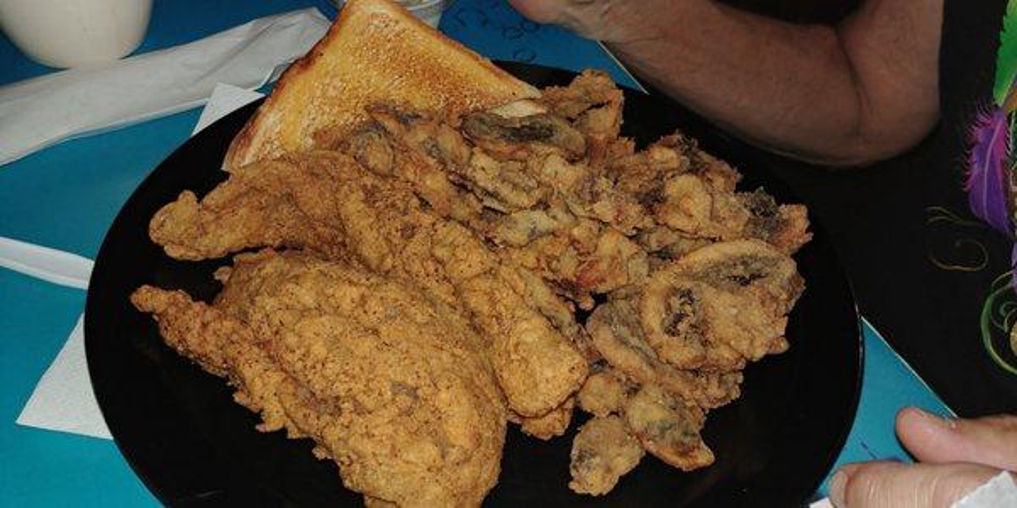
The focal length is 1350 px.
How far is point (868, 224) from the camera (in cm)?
61.3
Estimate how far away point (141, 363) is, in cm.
42.8
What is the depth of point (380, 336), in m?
0.42
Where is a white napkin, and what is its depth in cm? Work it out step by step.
Location: (72, 363)
Edges: (38, 427), (217, 85)
Size in pixels = sqrt((217 - 38)^2 + (427 - 85)^2) = 386 px
Real size ≈ 13.5 cm
Depth = focal length * real size / size in pixels = 1350 * 13.5 / 386 = 47.2 cm
